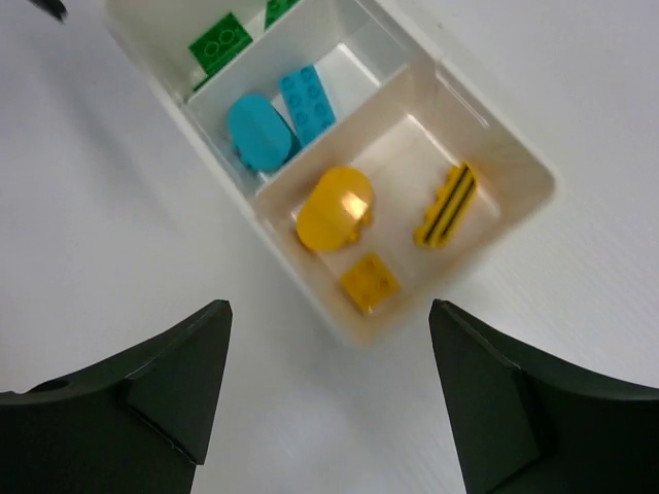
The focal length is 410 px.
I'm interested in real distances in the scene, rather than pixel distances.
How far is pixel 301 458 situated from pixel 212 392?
0.204 metres

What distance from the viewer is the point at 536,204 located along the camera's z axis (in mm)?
206

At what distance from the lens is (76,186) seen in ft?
1.229

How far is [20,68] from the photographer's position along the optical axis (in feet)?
1.341

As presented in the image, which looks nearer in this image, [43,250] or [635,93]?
[635,93]

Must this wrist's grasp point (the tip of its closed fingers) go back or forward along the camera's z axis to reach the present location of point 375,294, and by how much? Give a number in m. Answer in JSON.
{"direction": "forward", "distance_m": 0.137}

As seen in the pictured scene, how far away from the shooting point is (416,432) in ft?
0.933

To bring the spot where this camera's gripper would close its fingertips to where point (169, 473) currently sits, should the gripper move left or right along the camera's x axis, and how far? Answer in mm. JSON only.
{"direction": "left", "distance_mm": 36}

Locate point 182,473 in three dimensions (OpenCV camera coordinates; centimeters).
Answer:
(-3.9, 5.6, 10.1)

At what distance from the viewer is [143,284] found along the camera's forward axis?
13.62 inches

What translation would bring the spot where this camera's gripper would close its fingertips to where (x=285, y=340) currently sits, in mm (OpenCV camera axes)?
(-37, 47, 164)

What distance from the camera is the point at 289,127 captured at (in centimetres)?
32.6

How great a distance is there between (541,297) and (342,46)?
0.246 metres

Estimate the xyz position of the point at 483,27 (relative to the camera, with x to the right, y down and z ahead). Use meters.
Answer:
(0.113, -0.174, 0.310)

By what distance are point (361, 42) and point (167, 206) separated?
0.685 feet

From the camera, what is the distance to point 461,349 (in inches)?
4.52

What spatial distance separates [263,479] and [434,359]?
15.8 cm

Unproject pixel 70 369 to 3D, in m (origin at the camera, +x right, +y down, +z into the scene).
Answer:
(-0.234, 0.104, 0.351)

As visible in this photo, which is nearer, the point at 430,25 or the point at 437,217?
the point at 437,217

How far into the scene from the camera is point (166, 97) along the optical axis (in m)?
0.253

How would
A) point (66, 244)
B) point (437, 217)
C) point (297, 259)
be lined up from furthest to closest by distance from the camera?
point (66, 244) > point (437, 217) > point (297, 259)

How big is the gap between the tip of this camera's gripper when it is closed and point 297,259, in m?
0.102

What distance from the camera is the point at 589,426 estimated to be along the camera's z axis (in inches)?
2.28

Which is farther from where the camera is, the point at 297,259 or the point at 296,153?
the point at 296,153

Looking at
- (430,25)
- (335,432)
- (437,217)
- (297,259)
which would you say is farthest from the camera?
(430,25)

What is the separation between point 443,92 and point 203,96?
16.4cm

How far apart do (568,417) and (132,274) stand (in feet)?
1.174
